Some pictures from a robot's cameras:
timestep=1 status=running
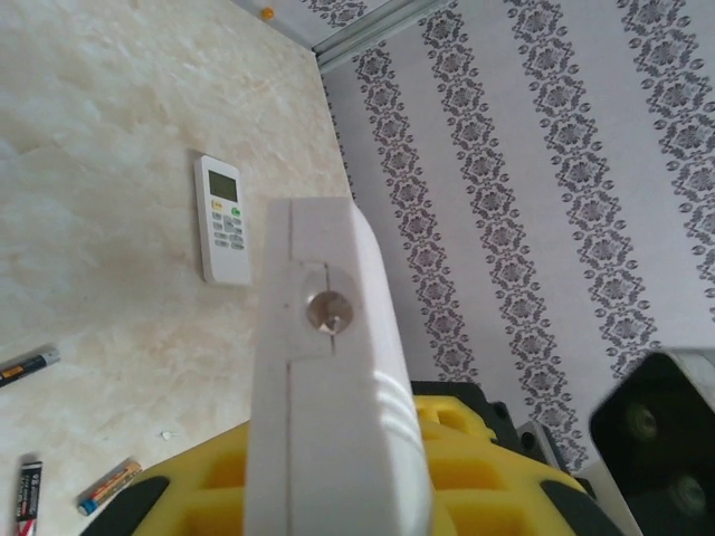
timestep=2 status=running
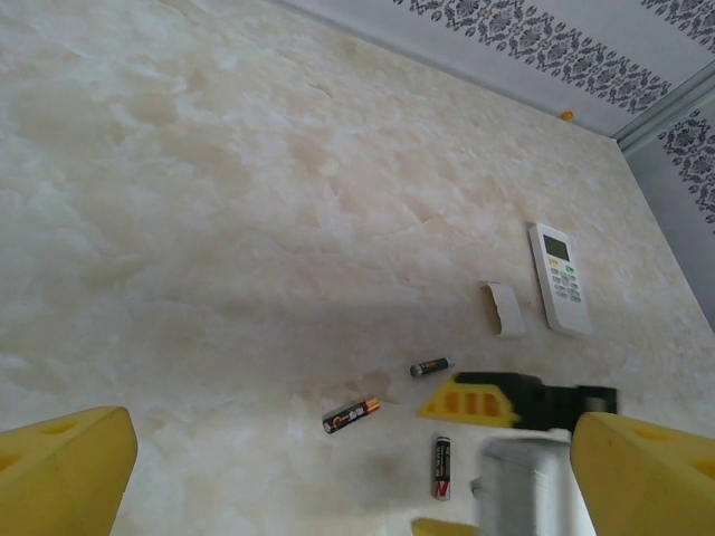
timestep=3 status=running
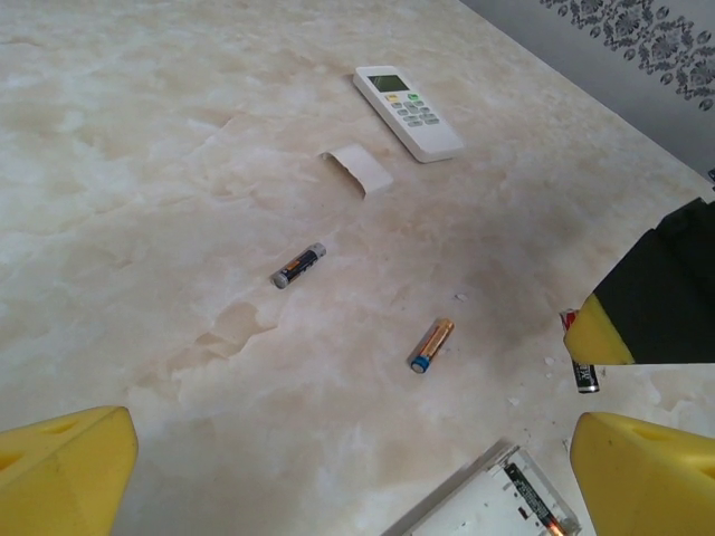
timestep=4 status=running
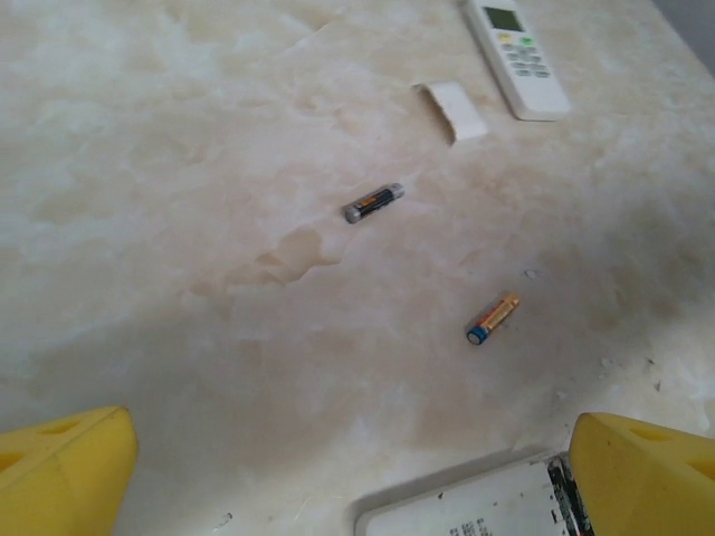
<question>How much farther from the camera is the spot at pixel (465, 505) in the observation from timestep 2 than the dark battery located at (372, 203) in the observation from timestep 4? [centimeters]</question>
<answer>6.0 centimetres</answer>
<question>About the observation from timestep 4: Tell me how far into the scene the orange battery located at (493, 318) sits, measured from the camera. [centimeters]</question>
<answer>25.6 centimetres</answer>
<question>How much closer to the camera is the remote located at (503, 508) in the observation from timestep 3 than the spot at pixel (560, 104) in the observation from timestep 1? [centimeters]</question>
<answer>43.6 centimetres</answer>
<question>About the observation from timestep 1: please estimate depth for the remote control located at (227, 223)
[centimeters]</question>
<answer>44.1 centimetres</answer>
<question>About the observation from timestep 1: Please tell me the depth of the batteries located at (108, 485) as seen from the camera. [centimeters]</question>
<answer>29.3 centimetres</answer>
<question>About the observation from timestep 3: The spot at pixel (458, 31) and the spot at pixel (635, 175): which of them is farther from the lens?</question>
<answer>the spot at pixel (458, 31)</answer>
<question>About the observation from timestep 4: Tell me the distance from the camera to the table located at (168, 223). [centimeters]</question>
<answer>22.3 centimetres</answer>
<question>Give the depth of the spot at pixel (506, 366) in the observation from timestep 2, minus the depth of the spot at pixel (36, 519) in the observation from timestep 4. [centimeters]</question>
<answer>33.6 centimetres</answer>
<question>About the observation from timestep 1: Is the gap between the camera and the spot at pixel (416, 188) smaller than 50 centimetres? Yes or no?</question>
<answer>no</answer>
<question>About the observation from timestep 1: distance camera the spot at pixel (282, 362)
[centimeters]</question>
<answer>5.6 centimetres</answer>
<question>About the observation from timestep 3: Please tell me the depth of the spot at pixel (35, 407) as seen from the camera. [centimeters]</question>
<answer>20.3 centimetres</answer>
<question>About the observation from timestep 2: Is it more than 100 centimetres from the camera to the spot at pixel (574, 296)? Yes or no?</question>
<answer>no</answer>
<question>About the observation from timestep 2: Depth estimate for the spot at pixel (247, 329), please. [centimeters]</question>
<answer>30.3 centimetres</answer>
